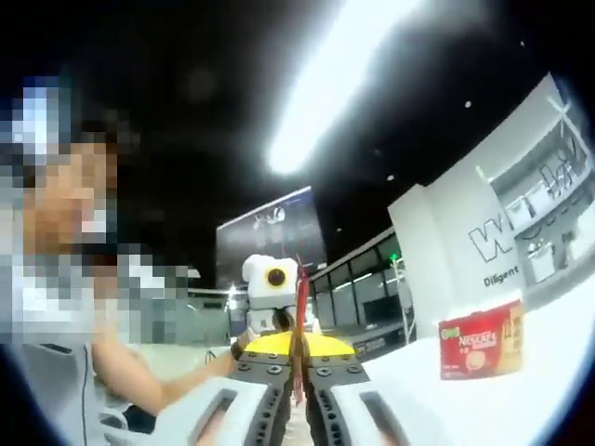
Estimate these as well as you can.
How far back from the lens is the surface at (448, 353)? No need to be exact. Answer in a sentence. The surface at (448, 353) sits 0.3 m from the camera.
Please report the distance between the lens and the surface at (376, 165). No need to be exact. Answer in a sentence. Measured from the camera, the surface at (376, 165) is 2.2 m away.
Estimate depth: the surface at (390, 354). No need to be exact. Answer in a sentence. The photo places the surface at (390, 354) at a depth of 0.8 m.
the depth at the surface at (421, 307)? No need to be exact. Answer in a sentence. From the lens, the surface at (421, 307) is about 2.2 m away.
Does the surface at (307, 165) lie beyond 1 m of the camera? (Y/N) Y
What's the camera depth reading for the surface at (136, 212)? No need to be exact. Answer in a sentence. The photo places the surface at (136, 212) at a depth of 2.3 m.
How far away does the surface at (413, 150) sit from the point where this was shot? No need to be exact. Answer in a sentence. The surface at (413, 150) is at a depth of 2.0 m.
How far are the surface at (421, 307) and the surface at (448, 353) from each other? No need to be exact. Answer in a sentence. The distance of the surface at (421, 307) from the surface at (448, 353) is about 2.3 m.
